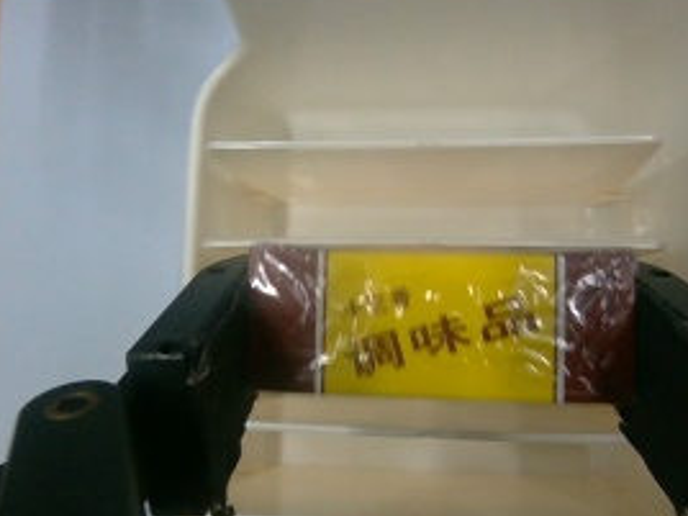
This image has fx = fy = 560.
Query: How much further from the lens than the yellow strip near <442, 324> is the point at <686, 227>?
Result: 6.4 cm
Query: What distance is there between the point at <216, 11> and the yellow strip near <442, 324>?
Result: 20.2 cm
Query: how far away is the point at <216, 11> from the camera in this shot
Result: 23.1 cm
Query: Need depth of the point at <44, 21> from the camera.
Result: 24.1 cm
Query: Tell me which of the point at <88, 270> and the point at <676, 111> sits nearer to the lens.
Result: the point at <676, 111>
